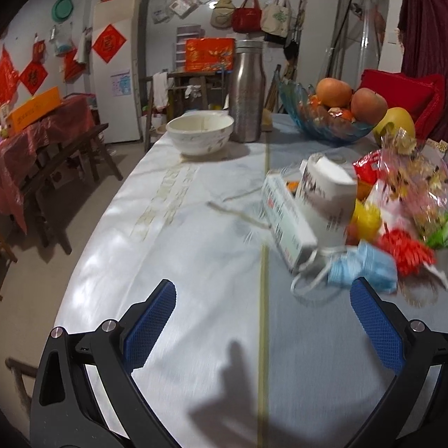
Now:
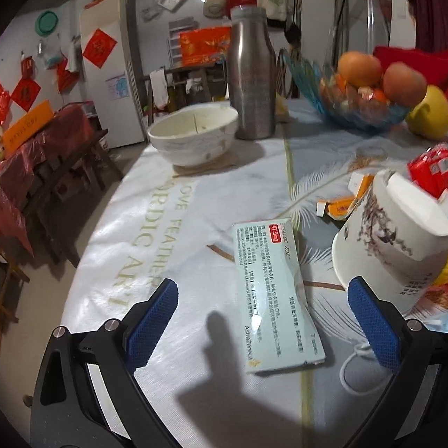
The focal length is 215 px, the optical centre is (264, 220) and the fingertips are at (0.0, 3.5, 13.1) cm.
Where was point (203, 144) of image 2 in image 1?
[207, 140]
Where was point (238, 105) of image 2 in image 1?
[234, 114]
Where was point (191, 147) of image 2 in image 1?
[198, 140]
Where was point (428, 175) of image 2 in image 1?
[369, 171]
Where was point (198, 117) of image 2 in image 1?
[204, 119]
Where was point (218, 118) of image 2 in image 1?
[218, 122]
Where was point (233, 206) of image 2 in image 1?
[224, 183]
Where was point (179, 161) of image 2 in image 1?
[188, 150]
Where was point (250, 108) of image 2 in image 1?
[242, 117]
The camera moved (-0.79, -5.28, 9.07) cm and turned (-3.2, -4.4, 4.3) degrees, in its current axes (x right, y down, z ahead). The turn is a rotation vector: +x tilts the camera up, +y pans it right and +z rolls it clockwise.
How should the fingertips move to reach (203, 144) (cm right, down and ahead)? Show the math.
Match in image 1: (207, 140)
Lens distortion: too large to triangulate
Depth by eye ≈ 22.0 cm
Right of the camera ≈ -6.6 cm
Down from the camera ≈ -8.3 cm
From the fingertips = (right, down, depth) - fingertips = (-6.6, -8.3, 22.0) - (0.0, 3.5, 13.1) = (-6.6, -11.8, 8.9) cm
Between the fingers? no
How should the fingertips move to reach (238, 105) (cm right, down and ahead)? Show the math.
Match in image 1: (234, 114)
Lens distortion: too large to triangulate
Depth by eye ≈ 28.4 cm
Right of the camera ≈ -3.8 cm
Down from the camera ≈ -17.0 cm
From the fingertips = (right, down, depth) - fingertips = (-3.8, -17.0, 28.4) - (0.0, 3.5, 13.1) = (-3.8, -20.5, 15.3) cm
Between the fingers? no
